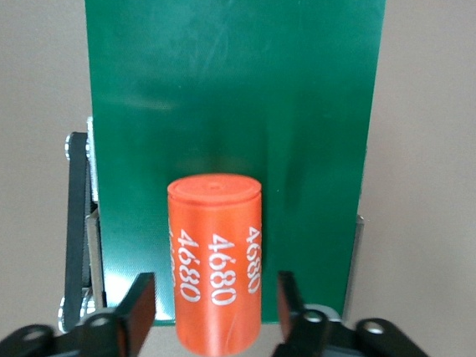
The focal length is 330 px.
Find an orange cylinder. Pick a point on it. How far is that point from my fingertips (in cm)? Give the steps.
Where the fingertips would meet: at (217, 287), depth ≈ 16.4 cm
Orange cylinder: at (213, 207), depth ≈ 12.8 cm
Ahead = object depth - fingertip depth = 12.8 - 16.4 = -3.6 cm
Right of the fingertips ≈ 0.1 cm
Down from the fingertips ≈ -4.5 cm
Distance = √(ahead² + right² + down²) = √((-3.6)² + 0.1² + (-4.5)²) = 5.8 cm
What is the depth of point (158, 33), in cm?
15.7
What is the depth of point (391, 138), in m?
0.255
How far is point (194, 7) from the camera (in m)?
0.155
